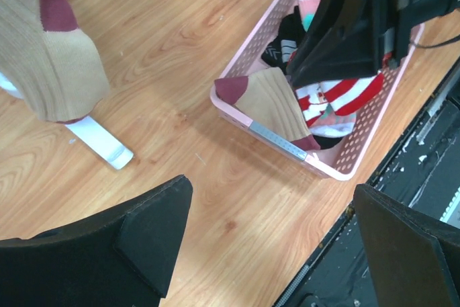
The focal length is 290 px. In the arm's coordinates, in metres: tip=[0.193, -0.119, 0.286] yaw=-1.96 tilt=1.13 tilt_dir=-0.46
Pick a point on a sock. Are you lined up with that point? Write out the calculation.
Sock: pixel (53, 41)
Spot straight below the gripper: (241, 209)
Error right in the image ≈ -0.179 m
Error up in the image ≈ 0.131 m
Image right, in the arm's axes = (cos(yaw), sin(yaw)) = (cos(-1.96), sin(-1.96)) = (-0.379, -0.925)
Image up, in the arm's axes = (-sin(yaw), cos(yaw)) = (0.925, -0.379)
Move = error right × image right + error up × image up = -0.179 × (-0.379, -0.925) + 0.131 × (0.925, -0.379) = (0.189, 0.116) m
New position = tip + move = (0.193, -0.119) + (0.189, 0.116) = (0.382, -0.003) m
Distance to move = √(0.189² + 0.116²) = 0.222 m
Lined up (within 0.02 m)? 0.222 ≥ 0.02, so no
